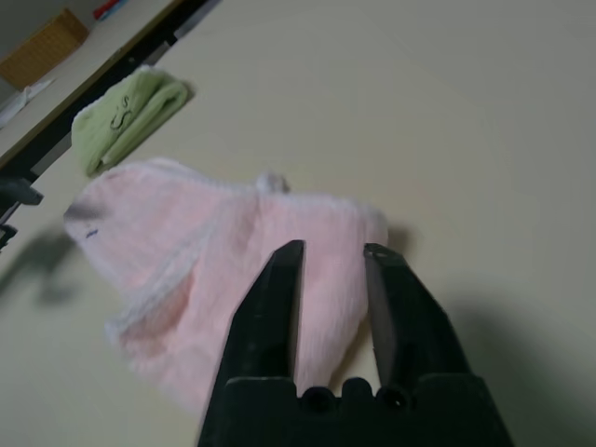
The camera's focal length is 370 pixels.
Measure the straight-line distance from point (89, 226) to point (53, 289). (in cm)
Best guess: 7.1 centimetres.

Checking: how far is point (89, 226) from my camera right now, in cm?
It's roughly 35.7 centimetres from the lens.

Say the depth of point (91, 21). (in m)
I'd estimate 1.639 metres.

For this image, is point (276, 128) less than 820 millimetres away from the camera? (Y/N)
Y.

